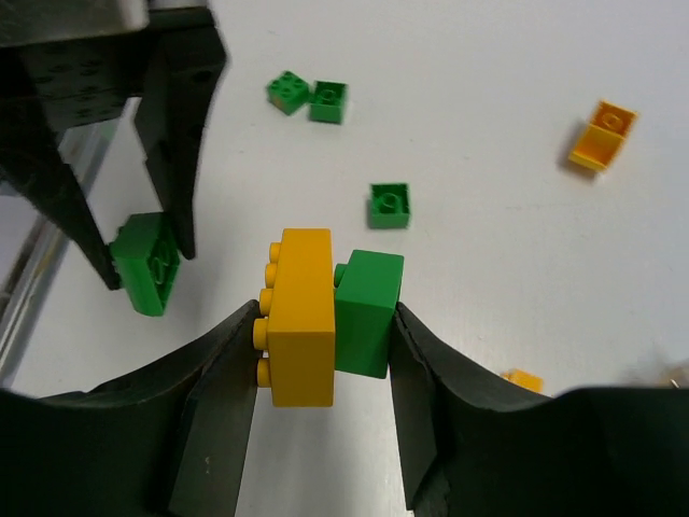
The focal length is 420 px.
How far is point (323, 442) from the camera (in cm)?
29.0
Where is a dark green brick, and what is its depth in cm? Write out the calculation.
Location: (287, 92)
Opposite edges: (273, 104), (303, 80)
Size in the image = sqrt((303 - 273)**2 + (104 - 80)**2) = 38 px
Physical size ~ 3.7 cm
Distance = focal length * physical size / size in the image = 420 * 3.7 / 38 = 40.9 cm
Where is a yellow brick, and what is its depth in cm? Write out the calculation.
Location: (299, 301)
Opposite edges: (268, 318), (334, 318)
Size in the image = 334 - 268 = 66 px
Physical size ~ 1.8 cm
Distance = focal length * physical size / size in the image = 420 * 1.8 / 66 = 11.5 cm
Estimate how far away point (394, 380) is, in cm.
12.8
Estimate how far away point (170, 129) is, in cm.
16.6
